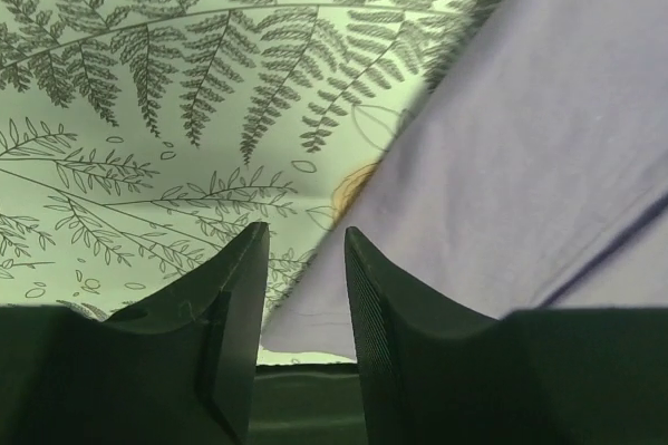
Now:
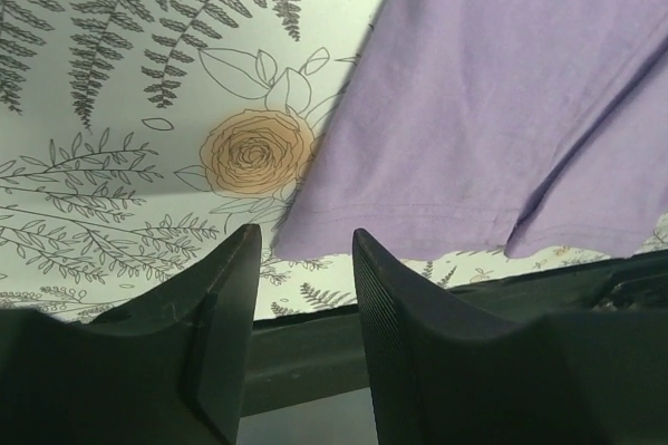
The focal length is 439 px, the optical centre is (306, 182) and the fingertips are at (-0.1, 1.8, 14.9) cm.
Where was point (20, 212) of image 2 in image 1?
[172, 231]
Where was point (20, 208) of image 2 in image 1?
[174, 227]
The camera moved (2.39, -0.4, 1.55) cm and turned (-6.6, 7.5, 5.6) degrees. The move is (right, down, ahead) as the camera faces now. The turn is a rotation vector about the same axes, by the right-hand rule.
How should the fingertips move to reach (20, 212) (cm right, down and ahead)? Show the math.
Same point in image 1: (172, 231)
Lens distortion: small
Without the rotation = (172, 231) rotated by (6.6, -7.5, -5.6) degrees = (111, 198)
Parallax in x = 111 - 20 = 91 px
Pixels from centre = 111 - 306 = -195 px
Depth = (focal length * move right - pixels from centre * move ahead) / parallax = (439 * 2.39 - (-195) * 1.55) / 91 = (1049.21 - (-302.25)) / 91 = 1351.46 / 91 = 14.9 cm
Right of the camera ~ -9.9 cm
Down from the camera ~ 1.0 cm
From the fingertips = (right, down, depth) - fingertips = (-9.9, 1.0, 14.9) - (-0.1, 1.8, 14.9) = (-9.8, -0.8, 0.0) cm
Between the fingers? no
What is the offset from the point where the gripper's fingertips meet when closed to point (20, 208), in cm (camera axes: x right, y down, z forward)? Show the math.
Same point in image 1: (174, 227)
Lens distortion: small
Without the rotation = (174, 227) rotated by (6.6, -7.5, -5.6) degrees = (112, 193)
Parallax in x = 112 - 20 = 92 px
Pixels from centre = 112 - 306 = -194 px
Depth = (focal length * move right - pixels from centre * move ahead) / parallax = (439 * 2.39 - (-194) * 1.55) / 92 = (1049.21 - (-300.7)) / 92 = 1349.91 / 92 = 14.7 cm
Right of the camera = (x - centre x) * depth / focal length = (20 - 306) * 14.7 / 439 = -9.6 cm
Down from the camera = (y - centre y) * depth / focal length = (208 - 182) * 14.7 / 439 = 0.9 cm
From the fingertips = (right, down, depth) - fingertips = (-9.6, 0.9, 14.7) - (-0.1, 1.8, 14.9) = (-9.5, -0.9, -0.2) cm
Between the fingers? no
